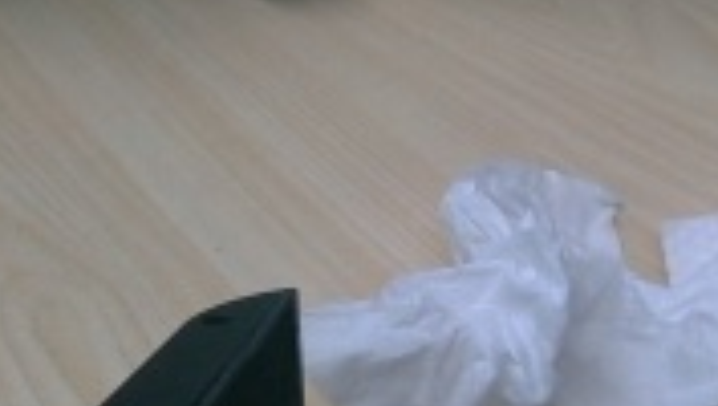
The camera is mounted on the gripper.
camera distance difference the spot at (208,66) vs the spot at (651,91):
1.6 in
camera distance difference the spot at (172,310) vs the spot at (557,326):
3.1 in
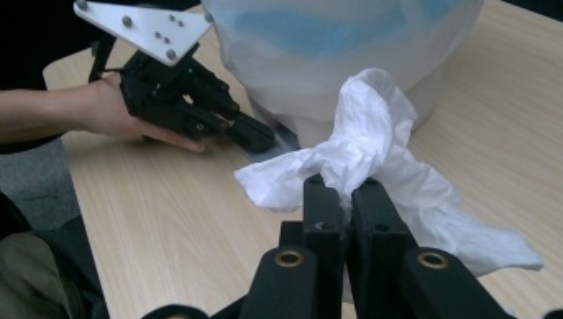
camera distance difference the spot at (127,173) vs the spot at (411,4):
7.0 in
camera distance difference the spot at (457,161) vs the spot at (417,66):
2.8 in
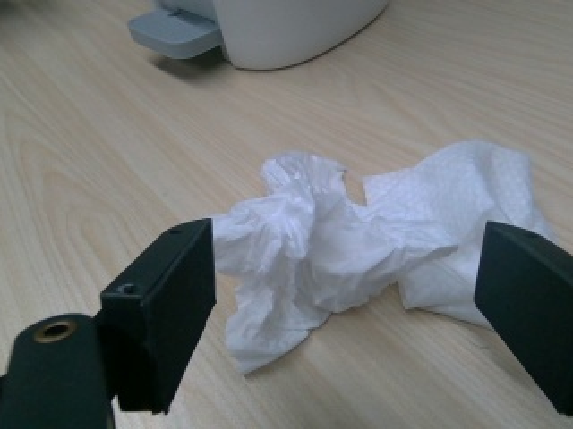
camera distance difference the spot at (219,68) vs the spot at (136,288):
8.5 in
camera distance difference the spot at (237,183) vs the spot at (448,236):
3.1 in
